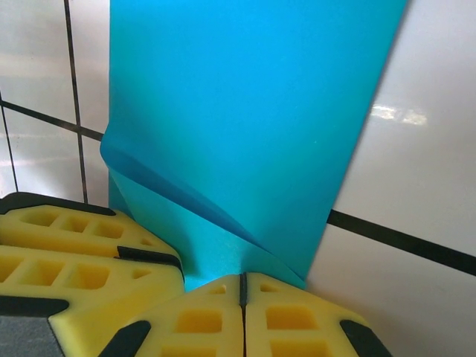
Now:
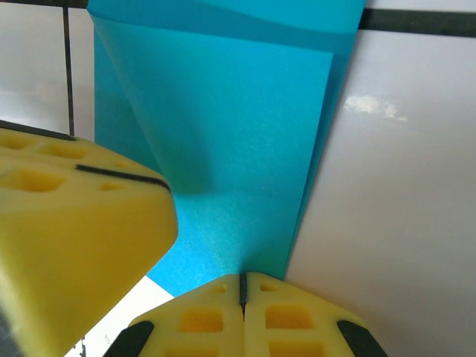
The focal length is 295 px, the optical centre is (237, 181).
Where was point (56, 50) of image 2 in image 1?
[73, 163]
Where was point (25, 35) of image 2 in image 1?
[48, 145]
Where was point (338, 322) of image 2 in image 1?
on the gripper
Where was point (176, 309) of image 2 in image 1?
on the gripper
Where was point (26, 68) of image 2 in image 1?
[49, 168]
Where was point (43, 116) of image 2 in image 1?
hidden
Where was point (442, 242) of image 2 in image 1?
out of view
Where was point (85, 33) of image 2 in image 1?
[96, 156]
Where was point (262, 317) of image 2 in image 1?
on the gripper
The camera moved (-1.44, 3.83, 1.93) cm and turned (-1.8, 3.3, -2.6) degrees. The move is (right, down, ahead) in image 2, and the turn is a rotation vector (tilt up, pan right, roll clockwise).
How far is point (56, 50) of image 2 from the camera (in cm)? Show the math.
Same point in image 1: (73, 163)
Lens distortion: small
With the camera's turn undone = (73, 163) rotated by (1.8, -3.3, 2.6) degrees = (51, 145)
Shift in y = 145 - 50 = 95 px
Pixels from centre = 145 - 181 = -36 px
Depth = (focal length * move down - pixels from centre * move ahead) / shift = (295 * 3.83 - (-36) * 1.93) / 95 = (1129.85 - (-69.48)) / 95 = 1199.33 / 95 = 12.6 cm
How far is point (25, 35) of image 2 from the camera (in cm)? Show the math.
Same point in image 1: (48, 145)
Lens distortion: small
With the camera's turn undone = (48, 145) rotated by (1.8, -3.3, 2.6) degrees = (24, 125)
Shift in y = 125 - 35 = 90 px
Pixels from centre = 125 - 181 = -56 px
Depth = (focal length * move down - pixels from centre * move ahead) / shift = (295 * 3.83 - (-56) * 1.93) / 90 = (1129.85 - (-108.08)) / 90 = 1237.93 / 90 = 13.8 cm
